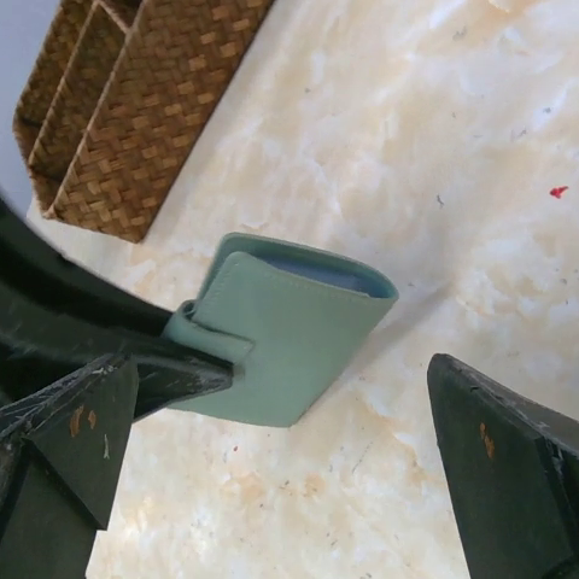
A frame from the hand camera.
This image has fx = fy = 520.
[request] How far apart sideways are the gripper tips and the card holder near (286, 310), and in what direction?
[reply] right 2 mm
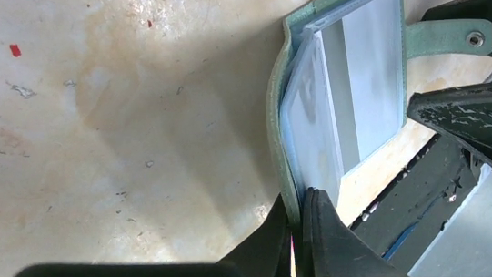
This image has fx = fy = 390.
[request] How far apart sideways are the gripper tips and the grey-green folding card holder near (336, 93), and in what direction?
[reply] right 15 mm
